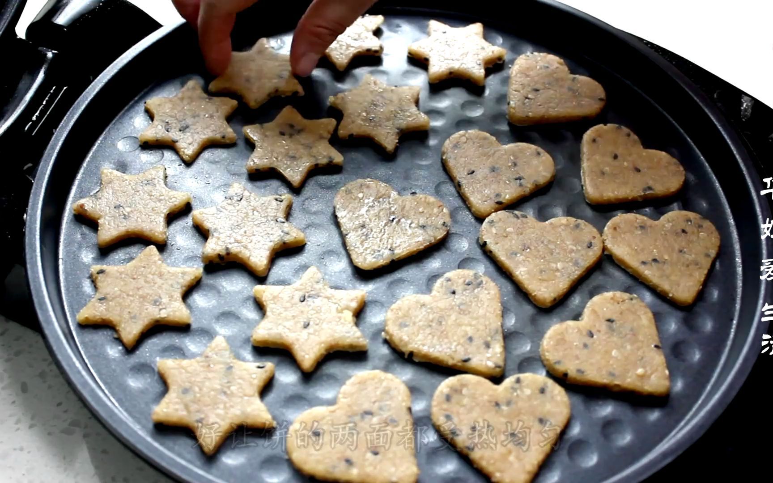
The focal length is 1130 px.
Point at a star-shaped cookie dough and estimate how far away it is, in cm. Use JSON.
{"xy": [214, 394], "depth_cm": 47.3}
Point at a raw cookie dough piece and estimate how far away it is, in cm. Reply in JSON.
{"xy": [609, 346], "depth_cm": 49.3}
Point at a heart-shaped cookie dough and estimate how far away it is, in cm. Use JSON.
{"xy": [358, 434], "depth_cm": 46.3}
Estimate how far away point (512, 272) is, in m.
0.52
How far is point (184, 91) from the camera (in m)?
0.59
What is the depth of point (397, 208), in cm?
53.8
